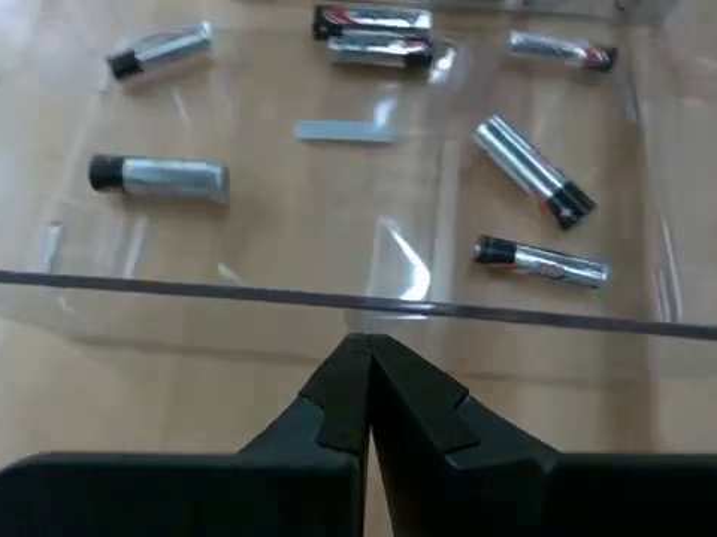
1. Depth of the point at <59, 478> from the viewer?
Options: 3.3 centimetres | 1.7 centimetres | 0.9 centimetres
3.3 centimetres
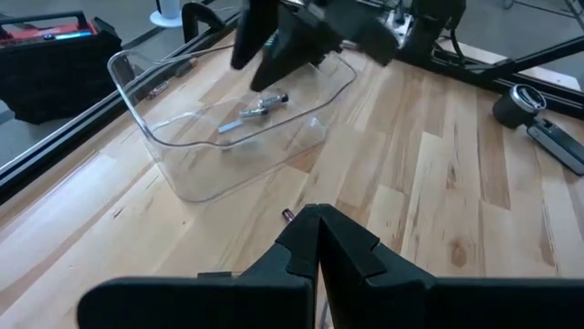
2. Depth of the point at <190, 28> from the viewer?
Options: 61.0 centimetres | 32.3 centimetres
61.0 centimetres
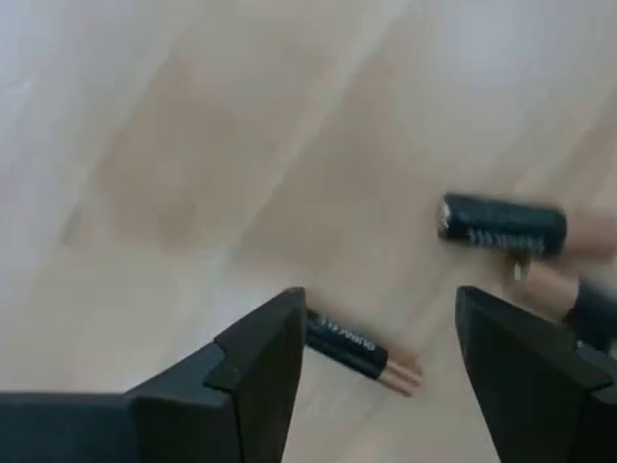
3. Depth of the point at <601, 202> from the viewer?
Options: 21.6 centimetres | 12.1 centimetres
12.1 centimetres
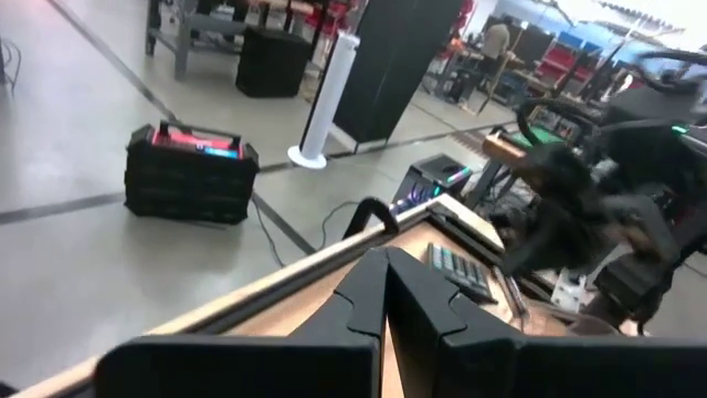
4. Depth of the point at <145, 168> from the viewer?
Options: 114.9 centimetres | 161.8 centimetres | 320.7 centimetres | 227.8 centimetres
161.8 centimetres
